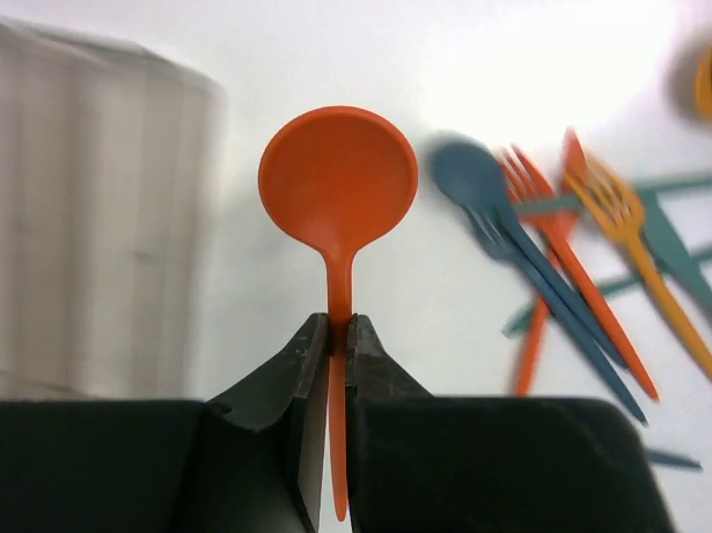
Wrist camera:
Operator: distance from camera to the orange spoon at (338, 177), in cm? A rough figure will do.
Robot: 13 centimeters
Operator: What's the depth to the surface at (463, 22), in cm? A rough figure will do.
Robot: 24 centimeters
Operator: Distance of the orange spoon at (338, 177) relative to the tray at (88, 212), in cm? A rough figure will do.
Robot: 24 centimeters
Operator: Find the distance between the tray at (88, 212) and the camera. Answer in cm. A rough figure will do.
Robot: 29 centimeters
